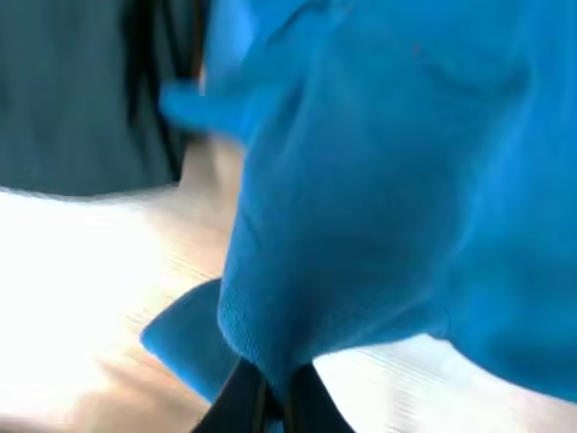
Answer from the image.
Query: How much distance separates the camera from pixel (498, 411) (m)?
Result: 0.452
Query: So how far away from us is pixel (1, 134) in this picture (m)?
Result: 0.229
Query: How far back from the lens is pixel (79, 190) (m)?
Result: 0.242
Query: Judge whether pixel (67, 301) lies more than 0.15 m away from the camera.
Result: yes
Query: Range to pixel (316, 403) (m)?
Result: 0.062
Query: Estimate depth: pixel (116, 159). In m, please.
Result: 0.236
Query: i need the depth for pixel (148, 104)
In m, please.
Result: 0.240
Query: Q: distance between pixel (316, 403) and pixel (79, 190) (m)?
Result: 0.230
